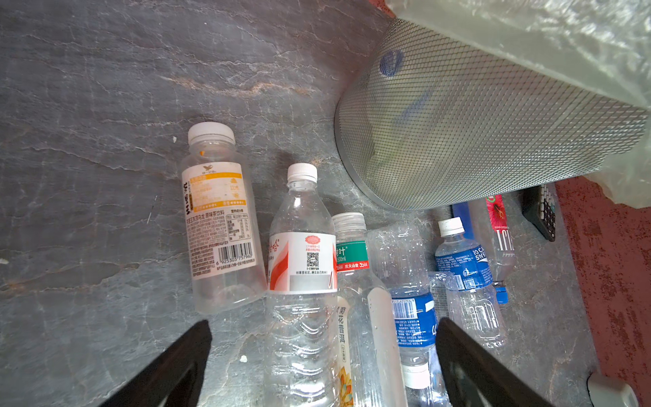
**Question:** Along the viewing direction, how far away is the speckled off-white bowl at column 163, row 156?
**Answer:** This image doesn't seem to have a speckled off-white bowl in it.

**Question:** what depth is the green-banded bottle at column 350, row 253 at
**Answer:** Seen from the camera, the green-banded bottle at column 350, row 253 lies at a depth of 24.0cm.

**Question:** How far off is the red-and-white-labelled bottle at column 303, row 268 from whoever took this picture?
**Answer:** The red-and-white-labelled bottle at column 303, row 268 sits 19.6cm from the camera.

